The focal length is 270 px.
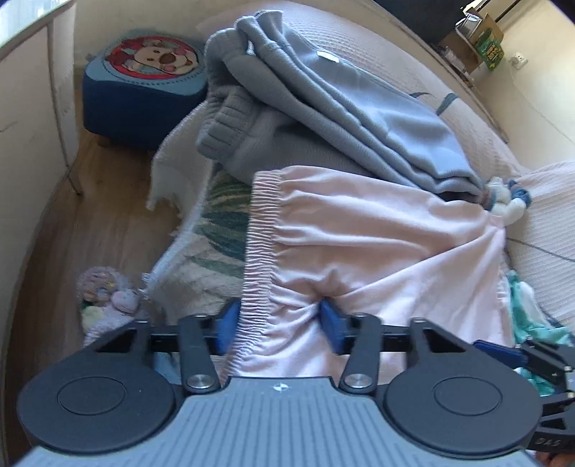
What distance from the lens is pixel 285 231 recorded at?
0.15 m

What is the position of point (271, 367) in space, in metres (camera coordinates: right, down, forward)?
(-0.004, 0.062, 0.122)

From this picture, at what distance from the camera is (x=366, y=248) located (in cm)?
16.4

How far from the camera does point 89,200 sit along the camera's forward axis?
46.9 centimetres

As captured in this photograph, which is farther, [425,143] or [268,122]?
[425,143]

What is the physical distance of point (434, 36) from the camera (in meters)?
0.65

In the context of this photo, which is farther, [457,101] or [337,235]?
[457,101]

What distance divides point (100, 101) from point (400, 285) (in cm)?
55.3

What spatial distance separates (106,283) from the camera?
1.216 ft

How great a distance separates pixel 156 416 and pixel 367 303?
131 millimetres

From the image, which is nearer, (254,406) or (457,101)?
(254,406)

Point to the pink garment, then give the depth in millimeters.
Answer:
[377,251], 167 millimeters

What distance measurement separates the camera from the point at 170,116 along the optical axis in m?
0.43

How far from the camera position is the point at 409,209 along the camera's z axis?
0.638 ft

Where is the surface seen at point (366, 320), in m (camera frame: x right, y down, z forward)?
(0.034, 0.031, 0.098)

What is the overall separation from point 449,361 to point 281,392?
0.165 feet

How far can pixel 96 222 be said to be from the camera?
46.1 centimetres

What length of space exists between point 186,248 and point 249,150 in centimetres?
9.3
